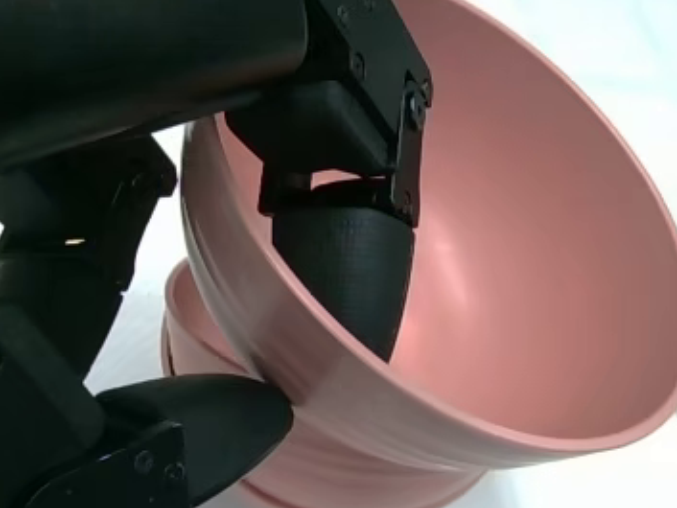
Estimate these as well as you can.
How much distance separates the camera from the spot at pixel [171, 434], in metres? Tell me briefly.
The z-distance from the camera to the spot at pixel [171, 434] is 0.107 metres.
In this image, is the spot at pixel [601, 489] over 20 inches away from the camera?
No.
